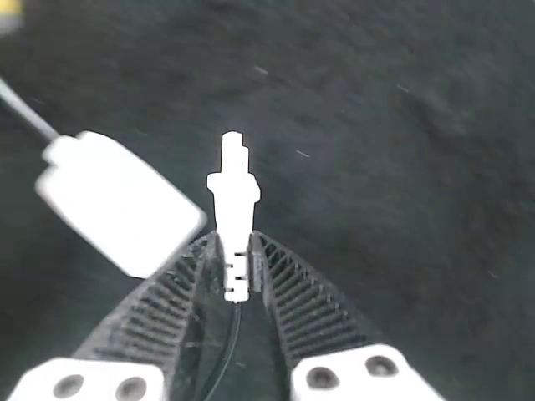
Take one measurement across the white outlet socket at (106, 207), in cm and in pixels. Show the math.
Physical size ≈ 3.3 cm
Opposite edges: (82, 237), (145, 162)
Size in the image = √((145 - 82)² + (237 - 162)²) = 98 px
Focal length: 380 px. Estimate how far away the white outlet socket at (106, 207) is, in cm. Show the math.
Distance from the camera = focal length · physical size / size in the image = 380 · 3.3 / 98 = 12.8 cm
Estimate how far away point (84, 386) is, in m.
0.070
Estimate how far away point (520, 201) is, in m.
0.160
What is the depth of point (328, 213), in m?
0.154
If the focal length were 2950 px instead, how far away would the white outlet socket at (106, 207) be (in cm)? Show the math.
Distance from the camera = focal length · physical size / size in the image = 2950 · 3.3 / 98 = 99.3 cm
